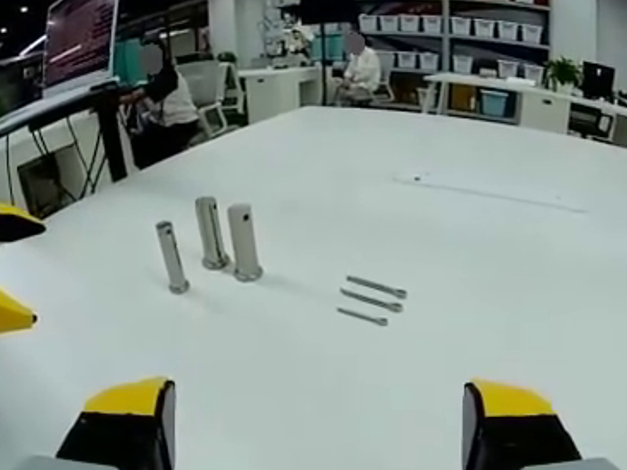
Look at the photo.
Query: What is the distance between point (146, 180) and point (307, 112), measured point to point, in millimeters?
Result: Point (146, 180) and point (307, 112) sit about 629 mm from each other.
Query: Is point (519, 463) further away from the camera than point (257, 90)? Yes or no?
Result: No.
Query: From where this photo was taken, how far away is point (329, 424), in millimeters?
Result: The camera is separated from point (329, 424) by 185 mm.
